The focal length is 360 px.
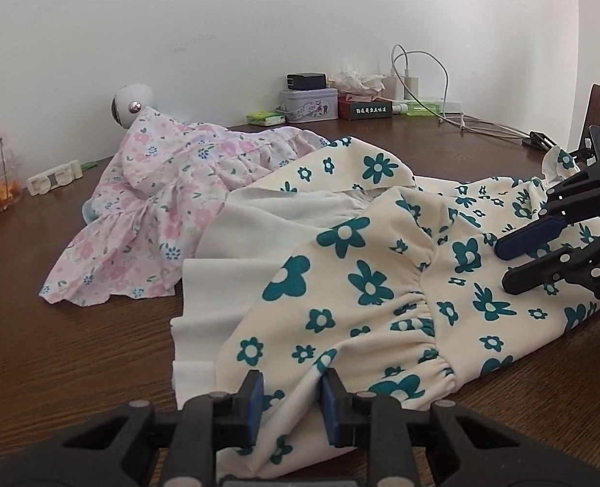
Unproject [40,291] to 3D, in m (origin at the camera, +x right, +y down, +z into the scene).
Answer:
(-0.209, 0.031, 0.236)

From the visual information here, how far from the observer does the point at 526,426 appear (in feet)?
0.446

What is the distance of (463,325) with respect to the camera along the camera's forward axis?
0.608 ft

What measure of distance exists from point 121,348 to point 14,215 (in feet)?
1.371

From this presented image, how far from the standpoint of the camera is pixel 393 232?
205 millimetres

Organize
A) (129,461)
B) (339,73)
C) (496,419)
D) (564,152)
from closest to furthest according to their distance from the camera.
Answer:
(129,461) < (496,419) < (564,152) < (339,73)

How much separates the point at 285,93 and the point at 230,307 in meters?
0.571

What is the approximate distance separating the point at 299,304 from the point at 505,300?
13.7 centimetres

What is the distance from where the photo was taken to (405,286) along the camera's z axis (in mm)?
205

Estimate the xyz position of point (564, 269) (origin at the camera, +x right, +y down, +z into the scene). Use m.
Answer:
(0.162, 0.009, 0.179)

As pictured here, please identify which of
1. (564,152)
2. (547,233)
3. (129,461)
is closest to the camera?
(129,461)

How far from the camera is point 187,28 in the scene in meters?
0.578

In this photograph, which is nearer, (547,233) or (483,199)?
(547,233)

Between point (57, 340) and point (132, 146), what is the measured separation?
229mm

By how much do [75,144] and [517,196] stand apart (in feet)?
2.363

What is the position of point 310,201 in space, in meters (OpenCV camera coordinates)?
(0.008, -0.033, 0.287)

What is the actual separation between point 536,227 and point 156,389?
0.272 m

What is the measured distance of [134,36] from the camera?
1.789 feet

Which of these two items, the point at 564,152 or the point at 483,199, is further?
the point at 564,152

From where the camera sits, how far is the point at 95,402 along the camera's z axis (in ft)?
0.526

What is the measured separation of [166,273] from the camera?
0.232 meters

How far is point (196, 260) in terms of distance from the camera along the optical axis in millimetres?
214

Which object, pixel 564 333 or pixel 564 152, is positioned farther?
pixel 564 152
